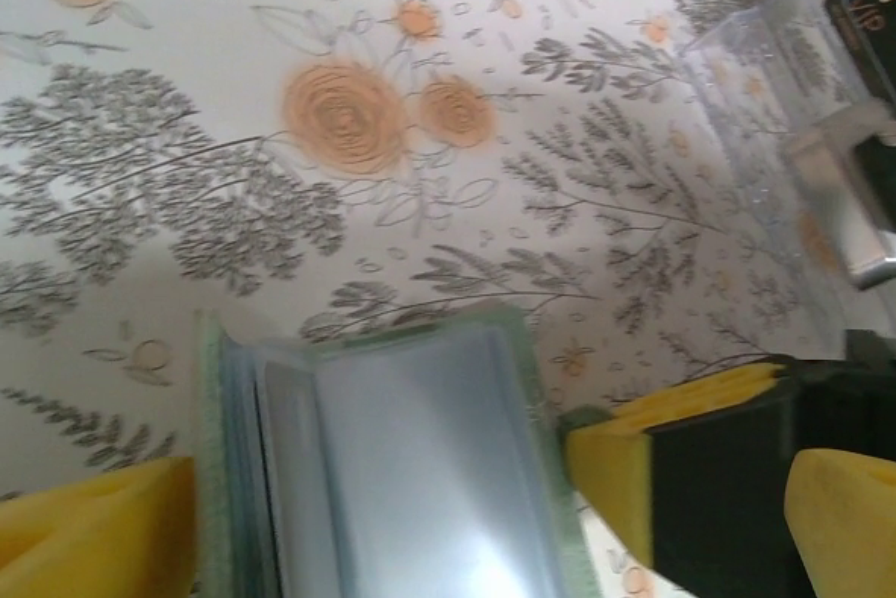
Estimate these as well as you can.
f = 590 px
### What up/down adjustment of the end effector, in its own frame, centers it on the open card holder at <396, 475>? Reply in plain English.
Go 1.7 in down.

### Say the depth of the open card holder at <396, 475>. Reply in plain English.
Maybe 5.9 in.

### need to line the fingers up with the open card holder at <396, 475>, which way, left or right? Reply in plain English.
That's left.

